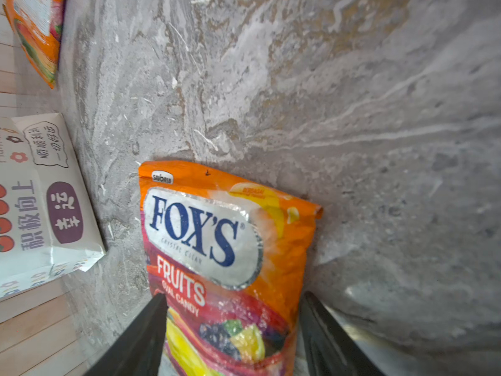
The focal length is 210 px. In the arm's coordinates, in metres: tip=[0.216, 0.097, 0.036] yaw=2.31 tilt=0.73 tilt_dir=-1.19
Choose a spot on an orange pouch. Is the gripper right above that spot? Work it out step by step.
Orange pouch: at (229, 231)
Spot straight below the gripper: (236, 305)
Gap right in the picture ≈ -0.001 m
Gap up in the picture ≈ 0.035 m
Picture right, in the arm's axes = (cos(yaw), sin(yaw)) = (cos(2.31), sin(2.31)) = (-0.674, 0.739)
Picture up, in the arm's axes = (-sin(yaw), cos(yaw)) = (-0.739, -0.674)
Move = gap right * picture right + gap up * picture up = -0.001 * (-0.674, 0.739) + 0.035 * (-0.739, -0.674) = (-0.025, -0.024) m
Goal = tip + move = (0.216, 0.097) + (-0.025, -0.024) = (0.191, 0.073) m
Distance to move = sqrt((-0.025)^2 + (-0.024)^2) = 0.035 m
Lined up (within 0.02 m)? 0.035 >= 0.02, so no
